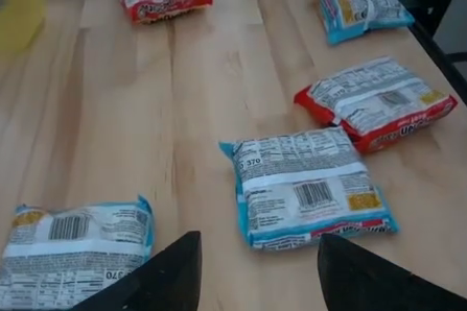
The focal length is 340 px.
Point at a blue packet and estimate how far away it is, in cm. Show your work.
Pixel: (351, 16)
Edges: (323, 22), (413, 22)
Size in pixels = 413 − 323 = 90 px
Physical size ≈ 12.7 cm
Depth = focal length × physical size / size in pixels = 340 × 12.7 / 90 = 48.0 cm
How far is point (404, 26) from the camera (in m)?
0.484
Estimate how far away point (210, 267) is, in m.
0.300
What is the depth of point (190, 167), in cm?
36.1
